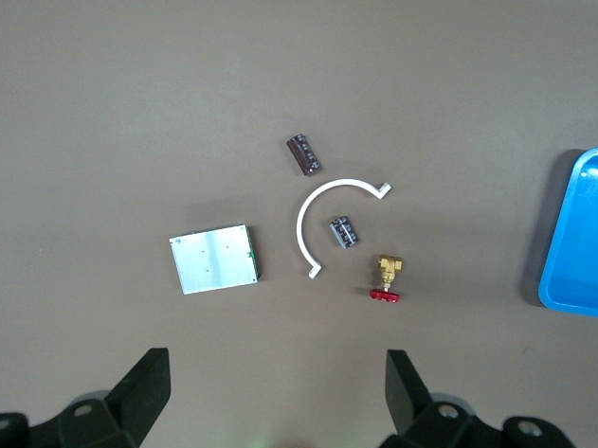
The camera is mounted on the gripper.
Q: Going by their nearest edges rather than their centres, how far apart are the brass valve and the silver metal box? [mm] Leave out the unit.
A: 203
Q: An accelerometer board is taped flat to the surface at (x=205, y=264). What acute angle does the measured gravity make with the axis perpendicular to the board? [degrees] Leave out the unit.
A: 0
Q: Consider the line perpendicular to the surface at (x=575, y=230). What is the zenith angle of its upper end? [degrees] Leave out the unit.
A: 0
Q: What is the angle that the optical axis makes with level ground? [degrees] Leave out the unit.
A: 80
